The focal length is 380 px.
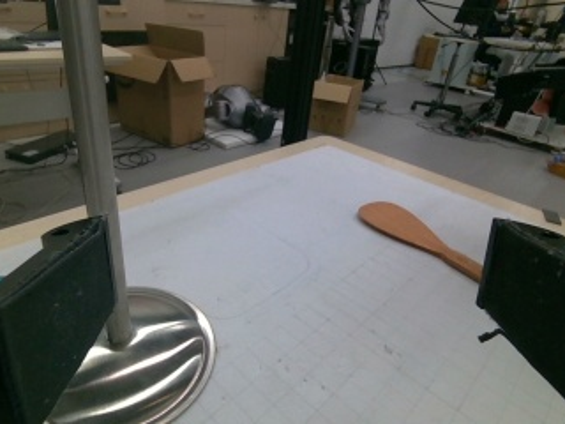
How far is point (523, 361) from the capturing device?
1.123 feet

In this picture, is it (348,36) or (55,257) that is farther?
(348,36)

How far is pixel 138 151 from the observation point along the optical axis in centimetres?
218.7

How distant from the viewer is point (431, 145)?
2963 mm

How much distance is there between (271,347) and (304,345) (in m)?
0.029

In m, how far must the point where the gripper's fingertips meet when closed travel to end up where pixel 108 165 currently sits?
0.152

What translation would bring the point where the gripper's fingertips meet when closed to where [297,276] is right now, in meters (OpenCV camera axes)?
(0.013, 0.060, 0.292)

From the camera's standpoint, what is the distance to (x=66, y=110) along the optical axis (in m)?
1.854

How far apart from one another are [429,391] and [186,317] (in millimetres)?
205

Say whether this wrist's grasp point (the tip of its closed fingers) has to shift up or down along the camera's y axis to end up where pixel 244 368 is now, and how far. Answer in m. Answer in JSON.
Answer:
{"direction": "down", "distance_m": 0.115}

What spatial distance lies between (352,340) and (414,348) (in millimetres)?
53

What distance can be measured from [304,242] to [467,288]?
0.596 feet

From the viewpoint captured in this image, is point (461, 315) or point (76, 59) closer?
point (76, 59)

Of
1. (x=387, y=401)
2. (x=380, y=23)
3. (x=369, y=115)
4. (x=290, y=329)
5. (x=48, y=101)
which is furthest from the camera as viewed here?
(x=380, y=23)

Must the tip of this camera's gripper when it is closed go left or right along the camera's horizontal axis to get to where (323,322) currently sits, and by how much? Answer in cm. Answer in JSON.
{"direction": "right", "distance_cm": 3.5}

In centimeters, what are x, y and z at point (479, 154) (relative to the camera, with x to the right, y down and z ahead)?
(143.6, -42.0, 289.1)

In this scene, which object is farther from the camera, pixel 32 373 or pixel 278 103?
pixel 278 103

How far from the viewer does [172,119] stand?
220.2 cm

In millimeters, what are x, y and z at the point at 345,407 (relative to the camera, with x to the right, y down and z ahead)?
(45, 142, 281)

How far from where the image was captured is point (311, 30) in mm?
1769

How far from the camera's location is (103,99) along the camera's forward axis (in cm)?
20.3

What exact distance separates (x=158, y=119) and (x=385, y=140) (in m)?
1.683

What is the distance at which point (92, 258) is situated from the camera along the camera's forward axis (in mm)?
82

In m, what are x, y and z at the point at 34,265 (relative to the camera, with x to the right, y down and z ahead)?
(-0.044, 0.010, 0.066)

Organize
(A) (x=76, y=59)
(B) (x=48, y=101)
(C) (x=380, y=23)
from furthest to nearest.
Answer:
1. (C) (x=380, y=23)
2. (B) (x=48, y=101)
3. (A) (x=76, y=59)

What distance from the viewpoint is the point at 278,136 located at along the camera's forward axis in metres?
2.620

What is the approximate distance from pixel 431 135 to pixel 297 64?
1786 millimetres
